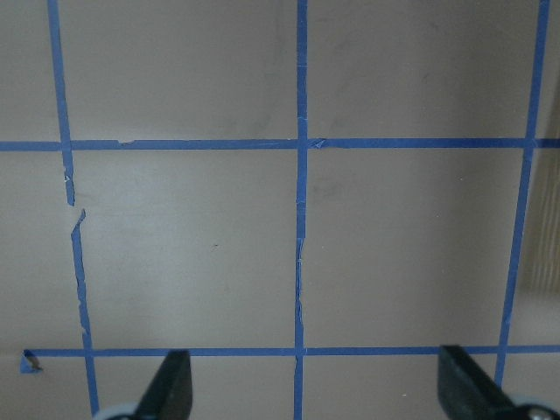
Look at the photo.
In the real scene, the spot at pixel (x=314, y=217) and the spot at pixel (x=80, y=164) are separated by 0.252 meters, point to point.
In the comparison between the spot at pixel (x=226, y=51) and the spot at pixel (x=223, y=360), the closer to the camera is the spot at pixel (x=226, y=51).
The spot at pixel (x=297, y=160) sits 0.425 meters from the camera.
The spot at pixel (x=101, y=236) has a depth from the camera of 0.441 meters.
The spot at pixel (x=80, y=164) sits 0.424 meters from the camera.
